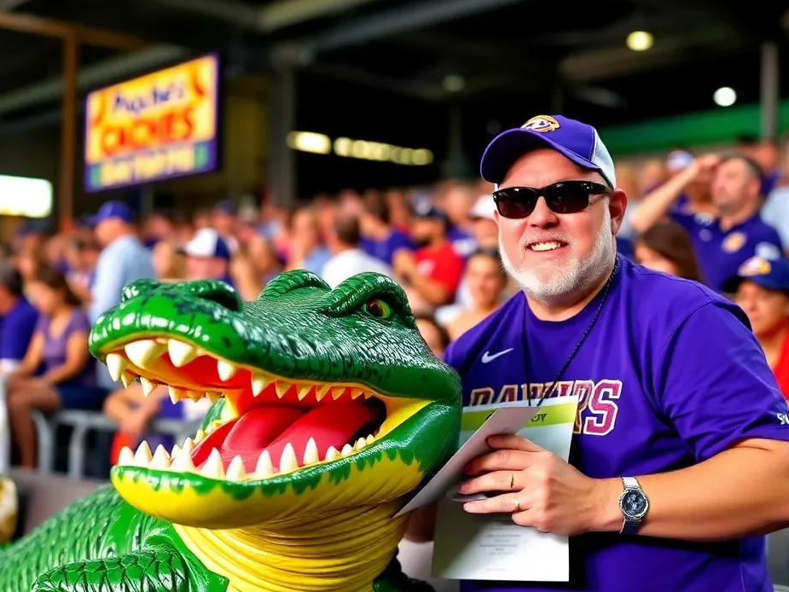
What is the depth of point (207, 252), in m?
5.14
